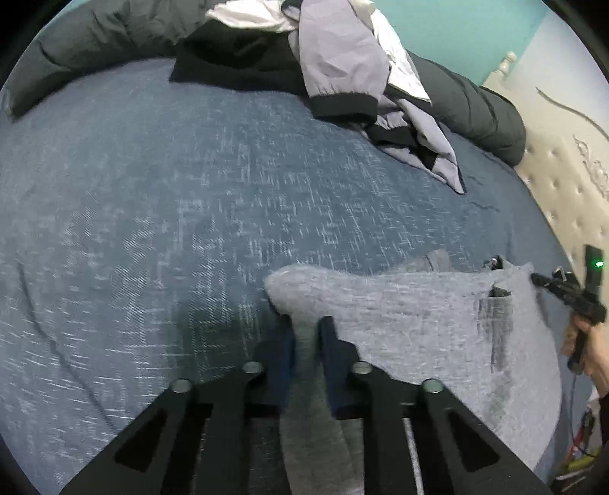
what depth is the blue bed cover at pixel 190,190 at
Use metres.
About 0.156 metres
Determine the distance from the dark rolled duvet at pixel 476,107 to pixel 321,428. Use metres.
About 0.921 metres
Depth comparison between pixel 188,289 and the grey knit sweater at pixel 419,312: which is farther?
The grey knit sweater at pixel 419,312
